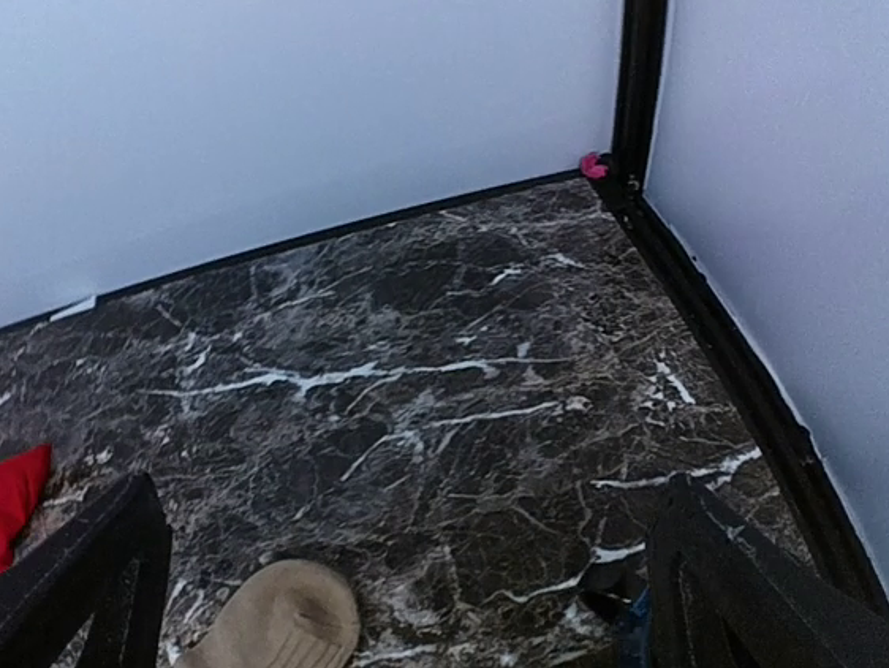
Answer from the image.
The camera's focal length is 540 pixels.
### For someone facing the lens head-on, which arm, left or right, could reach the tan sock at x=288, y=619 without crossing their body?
right

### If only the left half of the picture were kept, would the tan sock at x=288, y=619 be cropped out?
no

